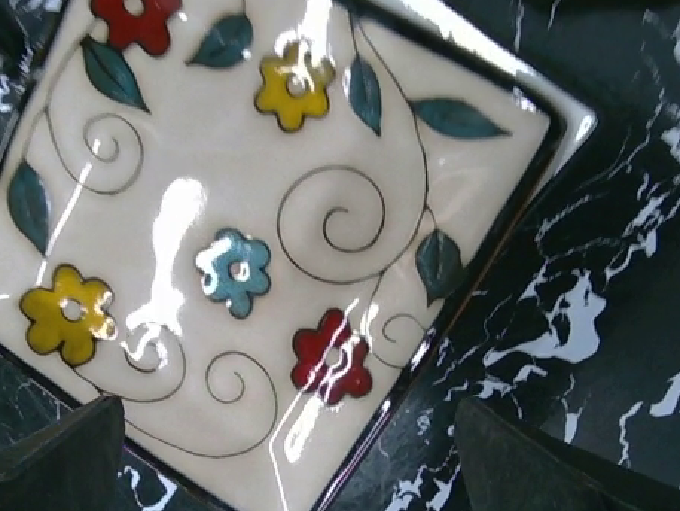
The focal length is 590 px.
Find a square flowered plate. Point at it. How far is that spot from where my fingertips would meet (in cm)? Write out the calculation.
Where the fingertips would meet: pixel (287, 411), depth ≈ 14.9 cm
Square flowered plate: pixel (246, 225), depth ≈ 25.1 cm
Forward = object depth - fingertip depth = 25.1 - 14.9 = 10.2 cm
Right of the fingertips ≈ -1.9 cm
Down from the fingertips ≈ -6.7 cm
Straight-line distance = √(forward² + right² + down²) = √(10.2² + (-1.9)² + (-6.7)²) = 12.4 cm
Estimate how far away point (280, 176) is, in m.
0.244
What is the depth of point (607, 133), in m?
0.242
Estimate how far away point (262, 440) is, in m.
0.258
